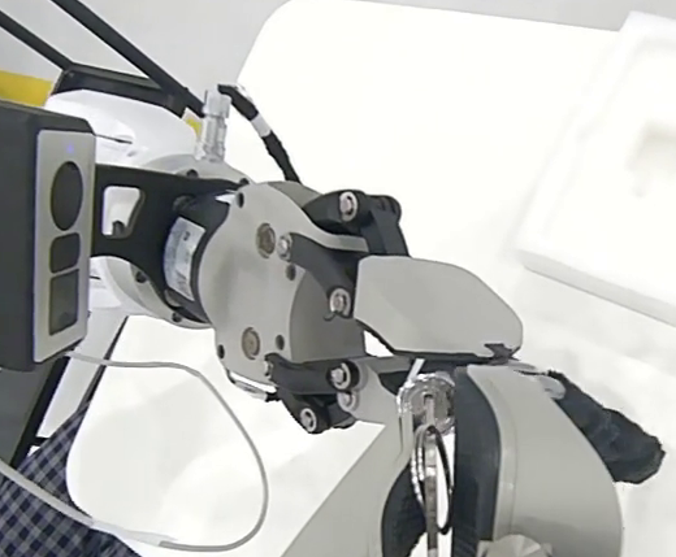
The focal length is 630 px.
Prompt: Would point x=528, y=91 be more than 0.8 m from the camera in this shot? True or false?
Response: false

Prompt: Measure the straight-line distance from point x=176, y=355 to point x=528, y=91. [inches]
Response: around 16.7 in

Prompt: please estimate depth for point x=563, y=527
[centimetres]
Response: around 8.7 cm

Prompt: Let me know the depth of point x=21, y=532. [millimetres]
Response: around 767 mm

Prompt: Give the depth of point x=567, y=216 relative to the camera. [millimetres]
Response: around 464 mm

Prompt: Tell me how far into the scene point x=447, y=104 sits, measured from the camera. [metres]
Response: around 0.593 m

